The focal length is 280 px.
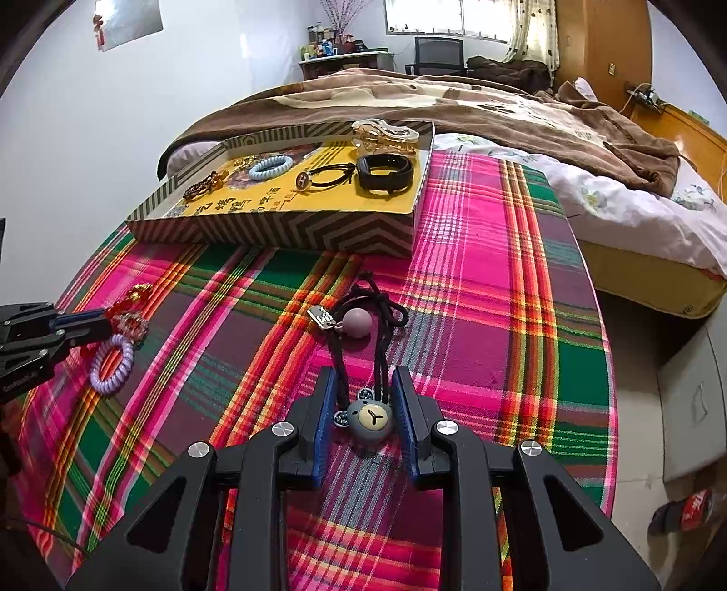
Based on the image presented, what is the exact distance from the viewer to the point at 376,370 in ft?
0.433

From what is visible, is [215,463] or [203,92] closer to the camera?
[215,463]

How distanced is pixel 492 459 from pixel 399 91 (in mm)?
1088

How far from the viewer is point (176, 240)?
23.0 centimetres

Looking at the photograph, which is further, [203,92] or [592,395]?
[203,92]

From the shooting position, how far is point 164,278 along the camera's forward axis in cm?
20.2

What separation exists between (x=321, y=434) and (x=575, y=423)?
121 mm

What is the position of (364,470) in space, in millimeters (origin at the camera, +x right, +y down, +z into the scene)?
(1, 70, 103)

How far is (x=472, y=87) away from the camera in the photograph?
1.118m

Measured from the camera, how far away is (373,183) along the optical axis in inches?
8.94

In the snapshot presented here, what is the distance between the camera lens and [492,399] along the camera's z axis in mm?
116

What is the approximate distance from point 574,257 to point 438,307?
0.128 metres

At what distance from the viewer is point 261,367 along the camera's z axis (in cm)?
14.0

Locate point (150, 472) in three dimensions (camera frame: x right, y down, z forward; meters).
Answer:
(-0.117, 0.092, 0.100)

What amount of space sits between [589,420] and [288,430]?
14.1 centimetres

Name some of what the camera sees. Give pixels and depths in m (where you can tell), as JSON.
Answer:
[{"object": "bed", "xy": [636, 205]}, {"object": "grey bear charm", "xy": [369, 416], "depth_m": 0.107}, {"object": "red bottle", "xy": [686, 512]}, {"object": "mauve ball", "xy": [357, 322], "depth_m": 0.140}, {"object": "round table", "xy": [586, 364], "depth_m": 0.117}]

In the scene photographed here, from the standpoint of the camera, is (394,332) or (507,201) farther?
(507,201)

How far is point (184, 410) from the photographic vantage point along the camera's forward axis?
125 mm
